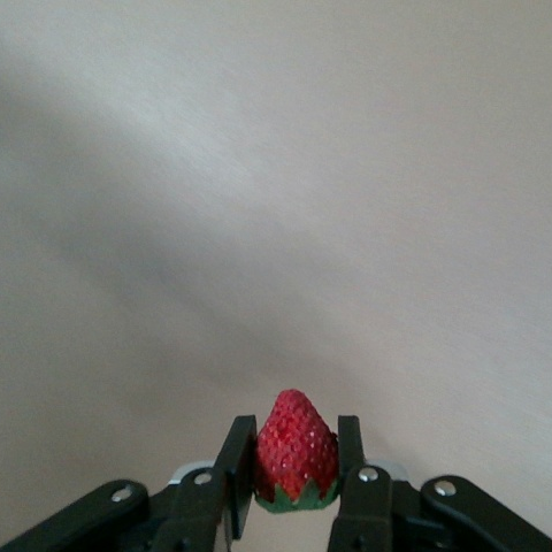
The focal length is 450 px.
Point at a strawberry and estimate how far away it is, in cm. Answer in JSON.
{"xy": [296, 457], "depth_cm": 13.3}
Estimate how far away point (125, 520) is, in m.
0.10
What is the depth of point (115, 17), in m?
0.27
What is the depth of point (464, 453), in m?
0.21
